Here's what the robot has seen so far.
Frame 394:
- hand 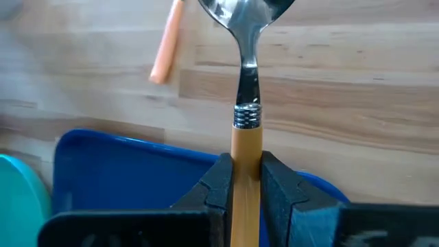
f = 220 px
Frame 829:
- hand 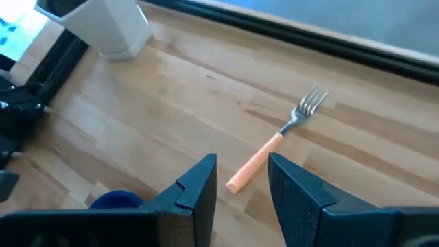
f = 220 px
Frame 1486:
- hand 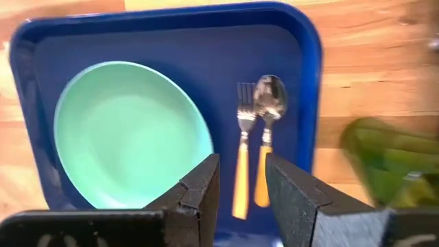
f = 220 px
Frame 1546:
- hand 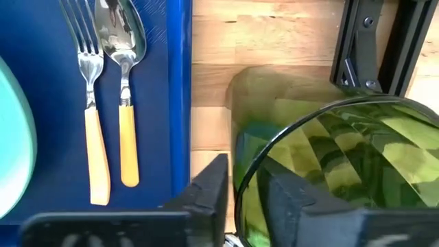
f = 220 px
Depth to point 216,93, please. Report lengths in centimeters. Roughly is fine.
23 cm.
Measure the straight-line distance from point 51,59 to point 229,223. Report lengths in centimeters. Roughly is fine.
28 cm.
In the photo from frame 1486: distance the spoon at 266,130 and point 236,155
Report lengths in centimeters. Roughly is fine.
6 cm.
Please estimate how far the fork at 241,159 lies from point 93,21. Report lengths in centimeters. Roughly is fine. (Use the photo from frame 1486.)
28 cm.
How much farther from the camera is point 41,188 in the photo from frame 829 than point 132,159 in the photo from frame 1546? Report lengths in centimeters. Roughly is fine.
18 cm.
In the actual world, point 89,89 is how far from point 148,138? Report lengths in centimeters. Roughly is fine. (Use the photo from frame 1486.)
11 cm.
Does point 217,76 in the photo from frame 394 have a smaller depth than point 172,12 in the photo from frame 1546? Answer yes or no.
No.
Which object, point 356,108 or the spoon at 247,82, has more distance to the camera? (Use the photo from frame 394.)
Point 356,108.
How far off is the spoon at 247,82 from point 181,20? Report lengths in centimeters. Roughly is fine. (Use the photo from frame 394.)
25 cm.
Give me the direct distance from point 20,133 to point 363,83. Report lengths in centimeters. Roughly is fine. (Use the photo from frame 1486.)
57 cm.
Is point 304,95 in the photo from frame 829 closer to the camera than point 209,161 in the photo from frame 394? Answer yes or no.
No.
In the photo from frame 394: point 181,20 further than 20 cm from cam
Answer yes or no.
Yes.
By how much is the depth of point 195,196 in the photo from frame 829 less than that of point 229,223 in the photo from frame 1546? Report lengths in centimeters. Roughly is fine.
24 cm.
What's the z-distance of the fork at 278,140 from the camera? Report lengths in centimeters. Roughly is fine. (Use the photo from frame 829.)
33 cm.
